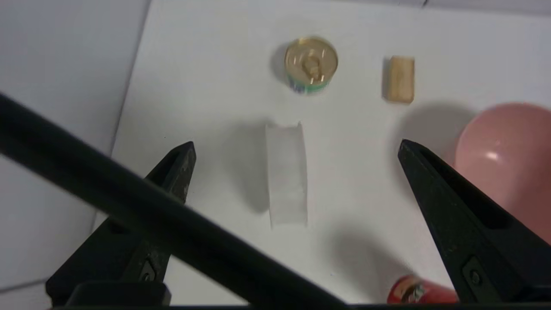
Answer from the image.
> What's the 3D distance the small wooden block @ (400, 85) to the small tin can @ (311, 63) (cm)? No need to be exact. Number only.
12
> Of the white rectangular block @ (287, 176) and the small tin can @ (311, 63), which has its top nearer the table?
small tin can
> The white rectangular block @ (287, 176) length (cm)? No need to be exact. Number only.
10
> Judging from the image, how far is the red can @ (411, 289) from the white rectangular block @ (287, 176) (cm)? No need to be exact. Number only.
16
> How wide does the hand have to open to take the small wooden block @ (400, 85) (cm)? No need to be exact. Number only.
3
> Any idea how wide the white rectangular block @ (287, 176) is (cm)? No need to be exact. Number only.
4
